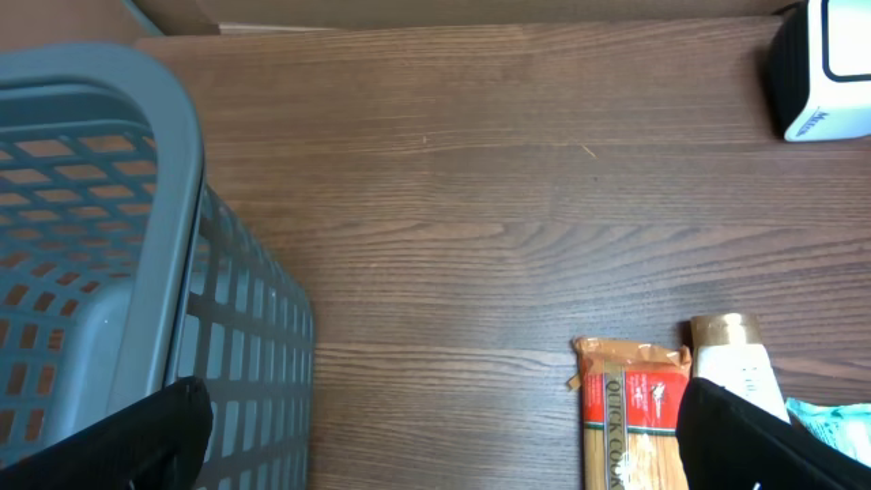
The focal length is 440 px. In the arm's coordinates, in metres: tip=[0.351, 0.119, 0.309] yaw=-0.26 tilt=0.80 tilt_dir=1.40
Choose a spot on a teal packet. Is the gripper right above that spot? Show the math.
Teal packet: pixel (839, 423)
Spot straight below the gripper: (465, 404)
Gap right in the image ≈ 0.284 m
Gap up in the image ≈ -0.012 m
Image right, in the arm's axes = (cos(yaw), sin(yaw)) = (cos(-0.26), sin(-0.26)) = (0.966, -0.257)
Image up, in the arm's axes = (-sin(yaw), cos(yaw)) = (0.257, 0.966)
Move = gap right · image right + gap up · image up = 0.284 · (0.966, -0.257) + (-0.012) · (0.257, 0.966) = (0.271, -0.085) m
Goal = tip + move = (0.351, 0.119) + (0.271, -0.085) = (0.622, 0.034) m
Length of the move = √(0.271² + (-0.085)²) = 0.284 m
Lined up (within 0.02 m)? 0.284 ≥ 0.02, so no
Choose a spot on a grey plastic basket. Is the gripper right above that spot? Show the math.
Grey plastic basket: pixel (150, 298)
Spot straight below the gripper: (465, 404)
Gap right in the image ≈ -0.100 m
Gap up in the image ≈ 0.032 m
Image right, in the arm's axes = (cos(yaw), sin(yaw)) = (cos(-0.26), sin(-0.26)) = (0.966, -0.257)
Image up, in the arm's axes = (-sin(yaw), cos(yaw)) = (0.257, 0.966)
Move = gap right · image right + gap up · image up = -0.100 · (0.966, -0.257) + 0.032 · (0.257, 0.966) = (-0.088, 0.057) m
Goal = tip + move = (0.351, 0.119) + (-0.088, 0.057) = (0.263, 0.176) m
Length of the move = √((-0.088)² + 0.057²) = 0.105 m
Lined up (within 0.02 m)? 0.105 ≥ 0.02, so no
